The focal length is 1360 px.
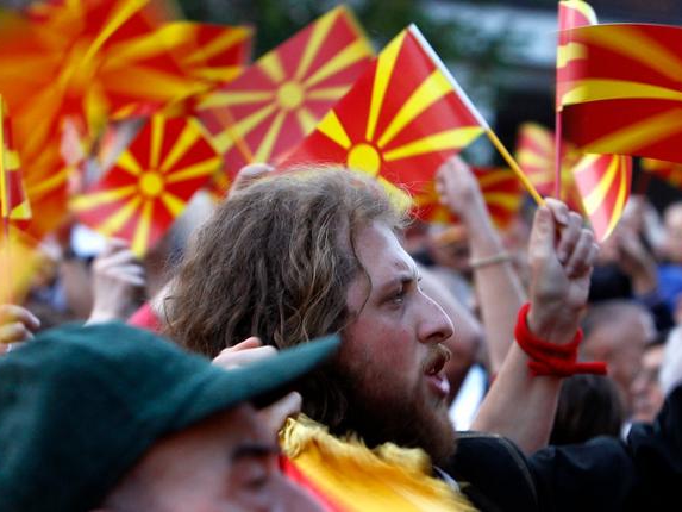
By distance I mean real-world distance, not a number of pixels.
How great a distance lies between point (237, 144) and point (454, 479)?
184cm

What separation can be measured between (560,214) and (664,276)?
4985mm

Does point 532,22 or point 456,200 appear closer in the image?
point 456,200

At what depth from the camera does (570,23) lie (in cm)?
289

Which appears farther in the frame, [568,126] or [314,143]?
[314,143]

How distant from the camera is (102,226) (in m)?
4.11

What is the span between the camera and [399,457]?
2.01 m

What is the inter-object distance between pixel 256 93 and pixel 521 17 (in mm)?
12352

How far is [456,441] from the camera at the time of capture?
89.6 inches

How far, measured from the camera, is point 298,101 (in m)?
3.94

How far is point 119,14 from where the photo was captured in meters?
4.02

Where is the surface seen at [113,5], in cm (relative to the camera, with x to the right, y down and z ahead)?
(-67, -74, 406)

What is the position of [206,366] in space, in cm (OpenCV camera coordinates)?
(-14, 12, 147)

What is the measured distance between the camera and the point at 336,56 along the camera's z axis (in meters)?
3.97

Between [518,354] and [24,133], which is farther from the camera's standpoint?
[24,133]

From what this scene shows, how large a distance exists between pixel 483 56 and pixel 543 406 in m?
9.78

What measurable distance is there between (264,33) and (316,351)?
9.53 metres

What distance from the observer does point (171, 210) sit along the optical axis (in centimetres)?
402

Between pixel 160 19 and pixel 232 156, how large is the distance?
544mm

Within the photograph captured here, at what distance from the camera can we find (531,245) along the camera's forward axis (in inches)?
104

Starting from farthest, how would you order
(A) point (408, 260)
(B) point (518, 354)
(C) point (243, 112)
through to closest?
(C) point (243, 112)
(B) point (518, 354)
(A) point (408, 260)

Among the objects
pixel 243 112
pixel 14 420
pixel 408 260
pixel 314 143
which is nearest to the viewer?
pixel 14 420

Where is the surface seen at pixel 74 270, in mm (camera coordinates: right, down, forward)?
(-932, 52, 4793)
